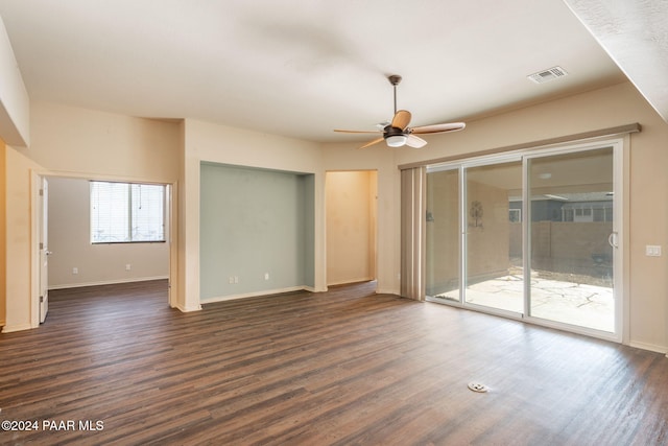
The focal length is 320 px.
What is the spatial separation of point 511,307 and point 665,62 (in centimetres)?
345

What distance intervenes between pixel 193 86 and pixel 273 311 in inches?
127

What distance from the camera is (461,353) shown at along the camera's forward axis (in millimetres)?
3307

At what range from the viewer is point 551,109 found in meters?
4.05

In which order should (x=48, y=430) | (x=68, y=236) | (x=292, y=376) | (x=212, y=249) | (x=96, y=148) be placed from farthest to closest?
(x=68, y=236), (x=212, y=249), (x=96, y=148), (x=292, y=376), (x=48, y=430)

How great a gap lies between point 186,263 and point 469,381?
159 inches

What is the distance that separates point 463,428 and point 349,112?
152 inches

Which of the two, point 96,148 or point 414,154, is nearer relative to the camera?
point 96,148

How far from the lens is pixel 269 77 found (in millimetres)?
3469

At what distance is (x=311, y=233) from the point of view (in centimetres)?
634

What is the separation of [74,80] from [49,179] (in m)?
4.18

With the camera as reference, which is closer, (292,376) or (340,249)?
(292,376)

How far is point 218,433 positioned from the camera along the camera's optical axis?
2.05 m

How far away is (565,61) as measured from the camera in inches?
121

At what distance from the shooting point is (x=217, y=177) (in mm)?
5527

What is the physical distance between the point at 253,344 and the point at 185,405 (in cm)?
124

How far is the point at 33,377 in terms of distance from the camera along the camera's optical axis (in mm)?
2811

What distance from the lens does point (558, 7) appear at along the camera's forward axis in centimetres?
230

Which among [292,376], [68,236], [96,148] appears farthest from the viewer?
[68,236]

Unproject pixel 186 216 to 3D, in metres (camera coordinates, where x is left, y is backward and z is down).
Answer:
(2.22, -4.88, -0.09)

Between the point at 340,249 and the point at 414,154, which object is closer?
the point at 414,154

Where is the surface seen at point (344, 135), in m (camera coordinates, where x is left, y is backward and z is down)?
(-0.19, -5.73, -1.55)

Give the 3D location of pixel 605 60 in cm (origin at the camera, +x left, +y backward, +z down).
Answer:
(-254, -302, -152)
